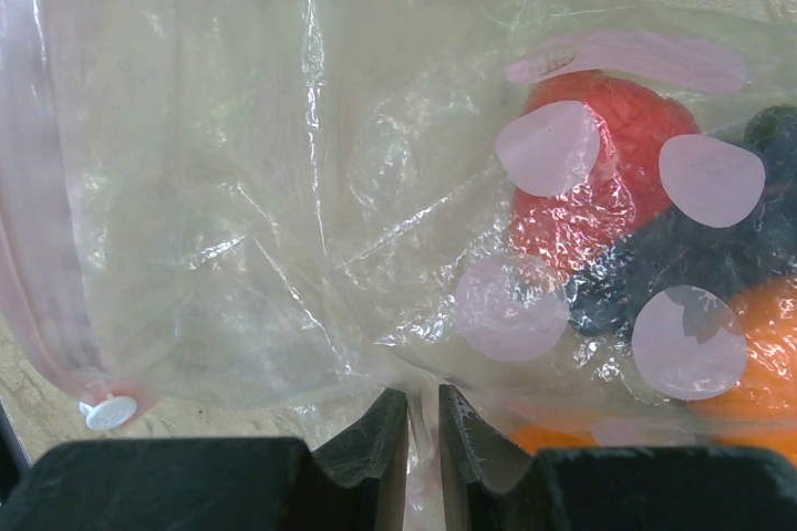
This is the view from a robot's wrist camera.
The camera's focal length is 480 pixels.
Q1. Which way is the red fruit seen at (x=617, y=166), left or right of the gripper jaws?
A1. Right

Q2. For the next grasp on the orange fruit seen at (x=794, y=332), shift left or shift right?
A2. Right

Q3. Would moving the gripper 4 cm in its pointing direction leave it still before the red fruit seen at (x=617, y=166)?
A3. Nope

